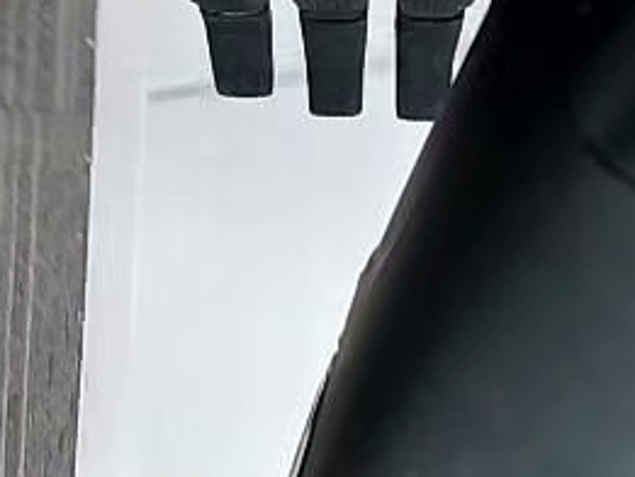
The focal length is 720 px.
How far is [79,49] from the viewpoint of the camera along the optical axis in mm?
675

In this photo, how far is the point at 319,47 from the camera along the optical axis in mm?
161

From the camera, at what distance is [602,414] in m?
0.053

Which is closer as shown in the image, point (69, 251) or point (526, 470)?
point (526, 470)

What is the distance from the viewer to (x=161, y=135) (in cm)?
59.9

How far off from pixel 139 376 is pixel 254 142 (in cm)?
23.7

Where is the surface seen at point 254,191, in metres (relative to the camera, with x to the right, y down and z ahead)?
(-0.042, -0.033, 0.503)

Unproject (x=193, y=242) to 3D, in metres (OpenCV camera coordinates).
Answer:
(-0.091, 0.001, 0.562)

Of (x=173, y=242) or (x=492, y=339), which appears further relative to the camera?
(x=173, y=242)

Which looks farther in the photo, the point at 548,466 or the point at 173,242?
the point at 173,242

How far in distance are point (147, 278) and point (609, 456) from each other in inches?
23.01

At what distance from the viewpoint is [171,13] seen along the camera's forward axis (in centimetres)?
58.7

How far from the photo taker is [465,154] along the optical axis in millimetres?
49

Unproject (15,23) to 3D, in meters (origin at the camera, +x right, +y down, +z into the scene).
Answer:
(-0.257, -0.186, 0.639)

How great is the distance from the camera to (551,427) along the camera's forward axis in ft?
0.179

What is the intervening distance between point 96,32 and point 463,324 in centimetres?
69.7

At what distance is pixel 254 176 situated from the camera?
503 mm

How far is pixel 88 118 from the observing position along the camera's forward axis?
0.686 metres

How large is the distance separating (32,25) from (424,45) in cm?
59.2

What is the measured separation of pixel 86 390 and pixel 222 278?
244 millimetres
